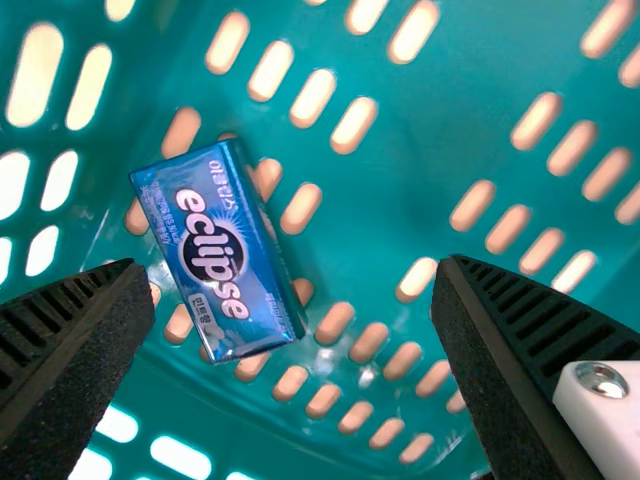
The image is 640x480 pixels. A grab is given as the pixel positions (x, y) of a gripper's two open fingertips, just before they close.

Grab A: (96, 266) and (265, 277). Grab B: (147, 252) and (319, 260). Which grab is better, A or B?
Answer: B

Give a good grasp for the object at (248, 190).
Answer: [[160, 271], [303, 226]]

